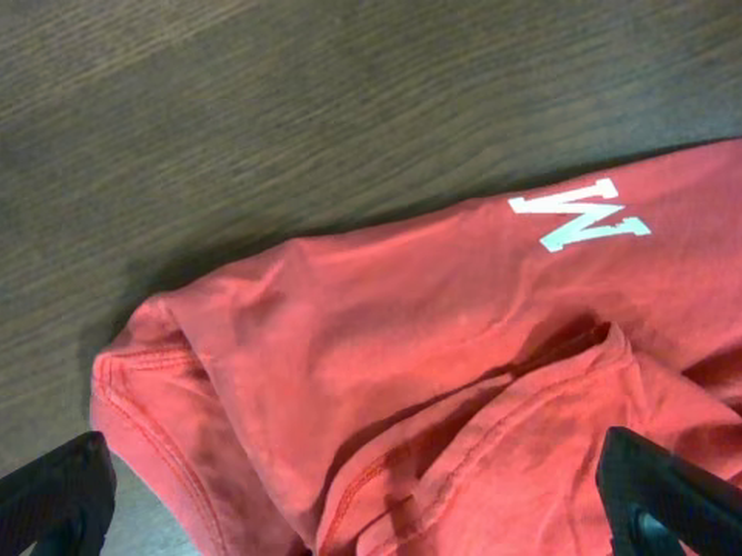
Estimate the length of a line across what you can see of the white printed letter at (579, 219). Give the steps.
True span ≈ 2.0 cm
Edge pixels: (574, 191), (583, 239)
Span in pixels = sqrt((583 - 574)^2 + (239 - 191)^2) = 49 px
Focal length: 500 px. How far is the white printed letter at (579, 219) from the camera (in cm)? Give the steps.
Distance = focal length * true span / span in pixels = 500 * 2.0 / 49 = 20.4 cm
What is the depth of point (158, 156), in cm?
20.2
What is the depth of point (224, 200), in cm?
20.6
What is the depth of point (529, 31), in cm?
19.5
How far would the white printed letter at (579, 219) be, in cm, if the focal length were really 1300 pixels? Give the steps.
Distance = focal length * true span / span in pixels = 1300 * 2.0 / 49 = 53.1 cm
